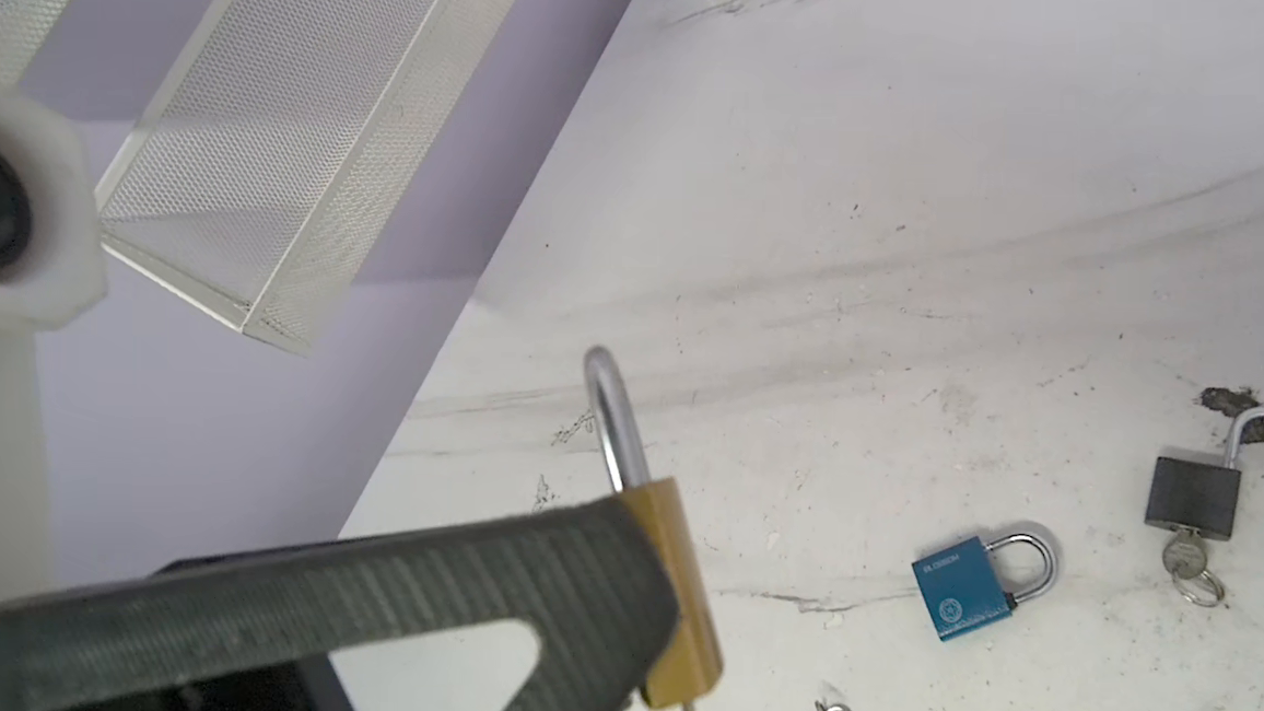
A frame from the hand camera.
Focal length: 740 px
Does moving the blue padlock a short way to the right in the image take it farther from the dark stain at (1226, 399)?
A: yes
B: no
B
If the gripper ignored the item closer to the image's bottom edge, which of the dark stain or the blue padlock would it pick?
A: the blue padlock
B: the dark stain
B
Shifting the blue padlock which way, right or left in the camera view, would widen the horizontal gap between it and the dark stain?
A: right
B: left
B
